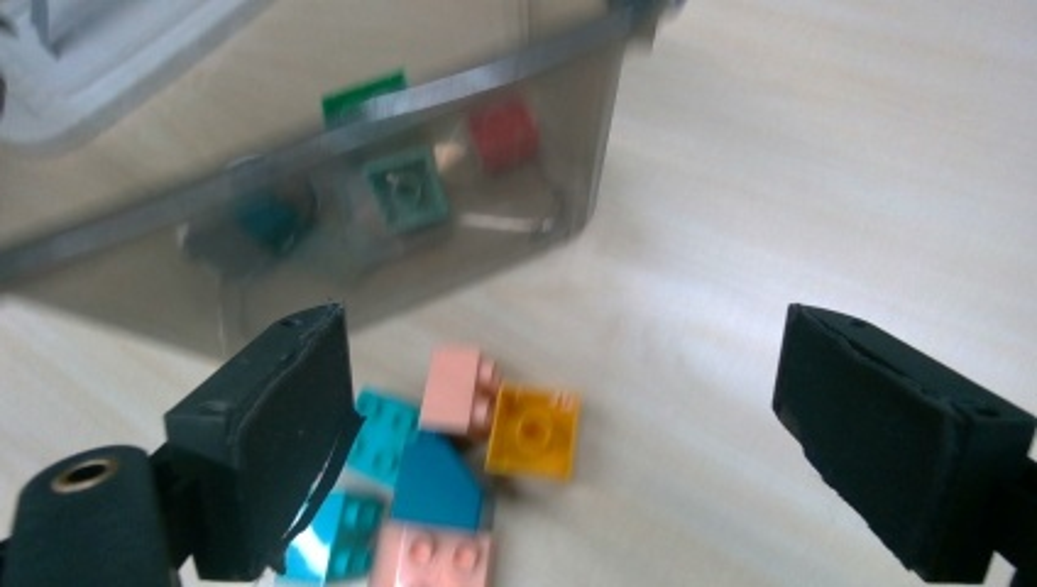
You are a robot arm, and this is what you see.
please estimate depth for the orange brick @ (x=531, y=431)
It's roughly 20.4 cm from the lens.
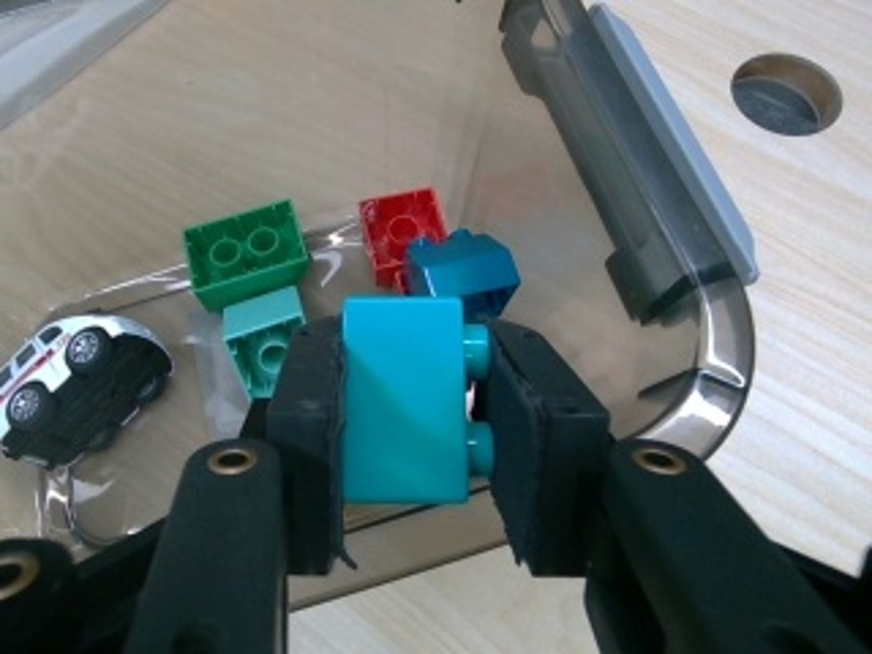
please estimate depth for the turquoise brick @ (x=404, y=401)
It's roughly 9.2 cm from the lens.
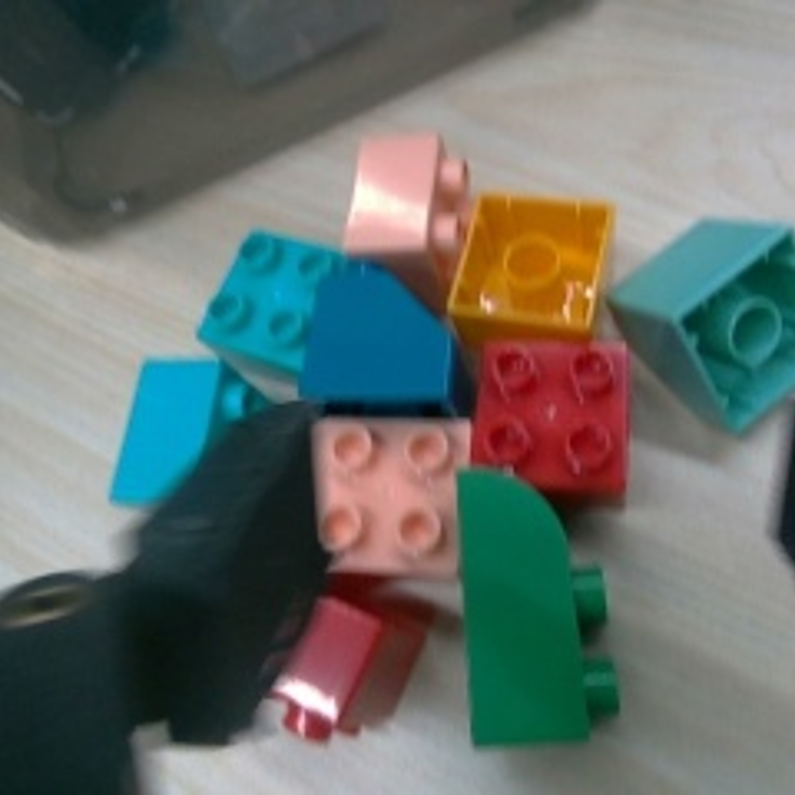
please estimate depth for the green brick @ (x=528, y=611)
It's roughly 12.3 cm from the lens.
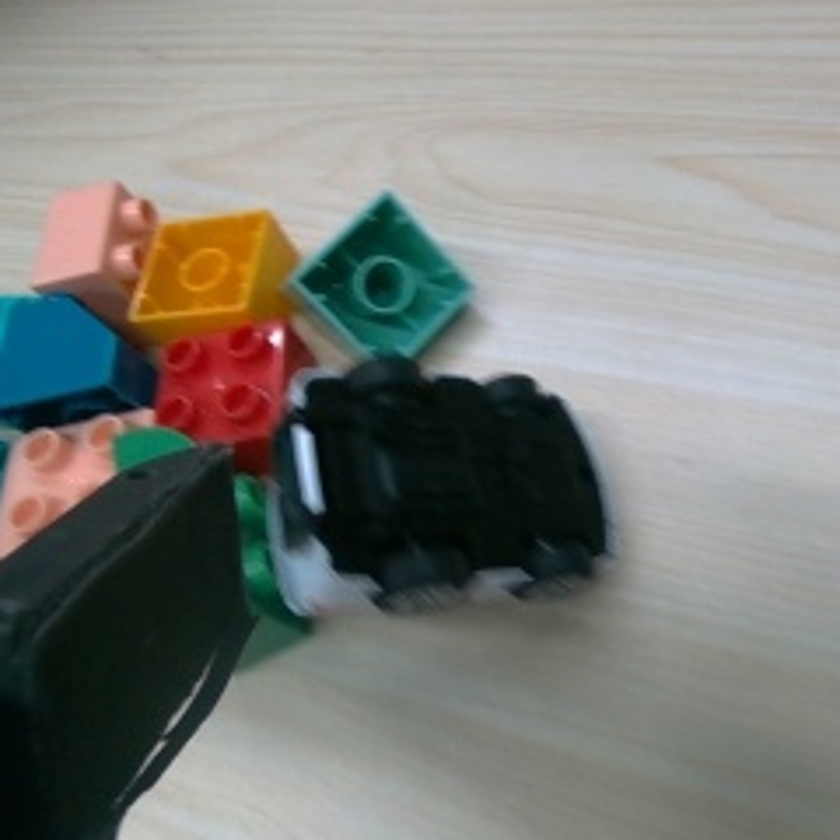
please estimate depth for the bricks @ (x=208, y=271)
It's roughly 19.6 cm from the lens.
